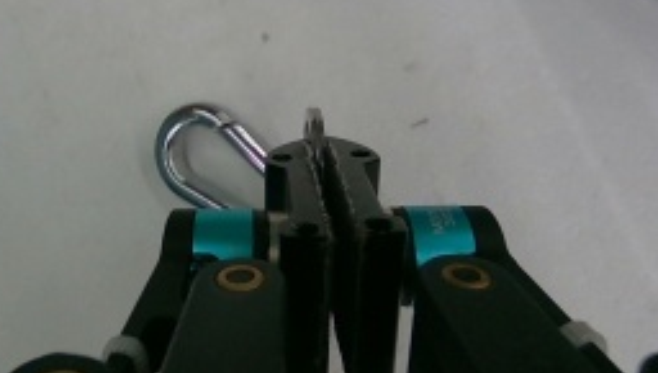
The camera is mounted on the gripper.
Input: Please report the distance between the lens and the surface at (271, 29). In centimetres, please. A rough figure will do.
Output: 14
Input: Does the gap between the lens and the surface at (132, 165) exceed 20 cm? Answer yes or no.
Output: No
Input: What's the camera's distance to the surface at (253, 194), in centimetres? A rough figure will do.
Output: 13
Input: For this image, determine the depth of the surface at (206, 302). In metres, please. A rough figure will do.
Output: 0.06
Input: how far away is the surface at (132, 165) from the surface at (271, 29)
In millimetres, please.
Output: 50
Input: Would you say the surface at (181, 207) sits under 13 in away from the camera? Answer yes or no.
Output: Yes
